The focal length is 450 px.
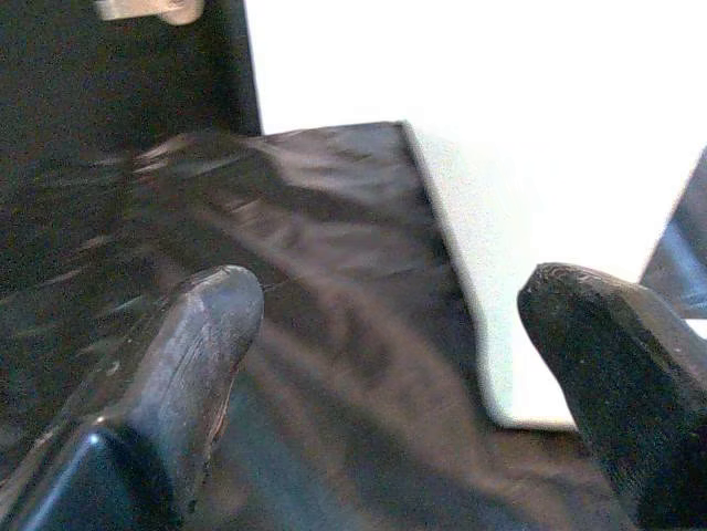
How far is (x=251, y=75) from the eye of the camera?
2.120ft

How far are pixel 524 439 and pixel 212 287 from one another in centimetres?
17.6

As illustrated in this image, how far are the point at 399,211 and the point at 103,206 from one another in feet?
0.904

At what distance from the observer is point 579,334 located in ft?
0.265

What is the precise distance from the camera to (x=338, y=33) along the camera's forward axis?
64.2 cm

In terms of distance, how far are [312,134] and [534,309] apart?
51.5cm

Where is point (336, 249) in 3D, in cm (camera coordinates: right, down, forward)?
(-1.7, -1.2, 34.7)

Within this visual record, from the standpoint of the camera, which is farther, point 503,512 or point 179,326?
point 503,512

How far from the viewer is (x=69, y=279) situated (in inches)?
12.27

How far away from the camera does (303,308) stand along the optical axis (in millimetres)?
285

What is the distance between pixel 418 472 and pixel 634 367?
14.3 centimetres

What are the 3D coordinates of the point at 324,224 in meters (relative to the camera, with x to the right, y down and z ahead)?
(-0.029, -0.035, 0.381)

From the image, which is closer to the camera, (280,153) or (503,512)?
(503,512)

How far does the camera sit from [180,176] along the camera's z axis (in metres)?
0.459

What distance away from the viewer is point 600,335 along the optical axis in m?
0.075

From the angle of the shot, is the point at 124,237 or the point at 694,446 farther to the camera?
the point at 124,237

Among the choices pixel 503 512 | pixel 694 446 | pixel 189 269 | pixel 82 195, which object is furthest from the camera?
pixel 82 195

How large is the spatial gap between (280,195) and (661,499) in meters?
0.392

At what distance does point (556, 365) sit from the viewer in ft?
0.295

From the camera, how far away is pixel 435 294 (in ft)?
0.978

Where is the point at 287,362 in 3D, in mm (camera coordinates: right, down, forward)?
(-39, 54, 244)

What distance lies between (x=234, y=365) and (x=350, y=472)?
0.415 ft

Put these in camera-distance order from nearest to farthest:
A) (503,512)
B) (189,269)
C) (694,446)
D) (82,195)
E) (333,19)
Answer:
(694,446) < (503,512) < (189,269) < (82,195) < (333,19)
